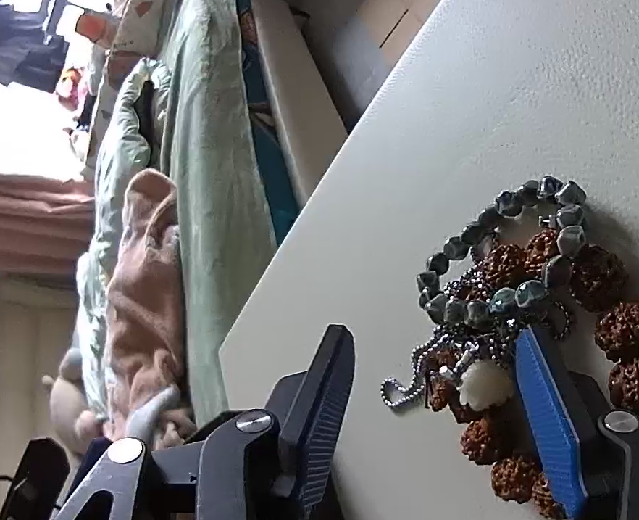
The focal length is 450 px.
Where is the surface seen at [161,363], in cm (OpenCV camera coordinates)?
(-19.9, 12.6, 51.7)

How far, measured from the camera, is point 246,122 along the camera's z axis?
2.448 ft

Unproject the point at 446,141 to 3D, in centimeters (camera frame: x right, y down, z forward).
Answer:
(5.4, -5.2, 18.4)

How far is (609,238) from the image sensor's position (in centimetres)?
11.5

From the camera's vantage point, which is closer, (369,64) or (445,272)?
(445,272)

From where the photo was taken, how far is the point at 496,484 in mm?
126

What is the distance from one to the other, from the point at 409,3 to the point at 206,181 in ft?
2.339

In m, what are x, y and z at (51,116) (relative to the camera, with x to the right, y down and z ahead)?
(-1.590, -0.745, 2.138)

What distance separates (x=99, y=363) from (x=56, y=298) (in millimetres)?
1249

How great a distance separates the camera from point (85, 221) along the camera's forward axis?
76.91 inches

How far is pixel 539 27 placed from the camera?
5.53 inches

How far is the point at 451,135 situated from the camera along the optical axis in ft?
0.595

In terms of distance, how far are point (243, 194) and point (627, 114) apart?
0.542 metres

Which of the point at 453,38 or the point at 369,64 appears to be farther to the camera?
the point at 369,64

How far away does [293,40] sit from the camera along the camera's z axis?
113.8 centimetres

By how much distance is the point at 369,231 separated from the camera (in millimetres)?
227

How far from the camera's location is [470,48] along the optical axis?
0.174 meters

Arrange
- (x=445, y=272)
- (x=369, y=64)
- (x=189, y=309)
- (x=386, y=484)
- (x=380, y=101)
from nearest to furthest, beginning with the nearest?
(x=445, y=272)
(x=386, y=484)
(x=380, y=101)
(x=189, y=309)
(x=369, y=64)

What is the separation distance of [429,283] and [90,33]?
74.50 inches

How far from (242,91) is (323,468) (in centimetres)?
82.9

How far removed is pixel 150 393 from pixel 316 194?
1.234 feet

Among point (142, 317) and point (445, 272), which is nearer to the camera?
point (445, 272)

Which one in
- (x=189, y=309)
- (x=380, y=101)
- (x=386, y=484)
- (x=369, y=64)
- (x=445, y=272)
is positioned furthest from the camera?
(x=369, y=64)
